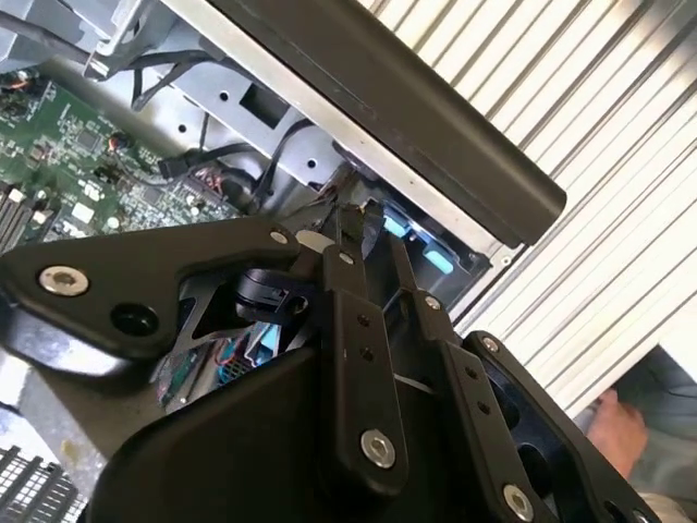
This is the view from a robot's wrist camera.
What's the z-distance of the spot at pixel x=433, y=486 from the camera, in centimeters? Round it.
approximately 7 cm
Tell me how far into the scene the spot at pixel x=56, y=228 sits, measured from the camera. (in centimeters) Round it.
approximately 34 cm
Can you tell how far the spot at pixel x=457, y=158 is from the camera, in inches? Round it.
approximately 7 in
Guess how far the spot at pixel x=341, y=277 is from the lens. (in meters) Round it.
approximately 0.11 m
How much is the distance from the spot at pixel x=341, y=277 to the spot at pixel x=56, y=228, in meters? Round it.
approximately 0.33 m
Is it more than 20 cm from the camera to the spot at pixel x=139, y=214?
yes
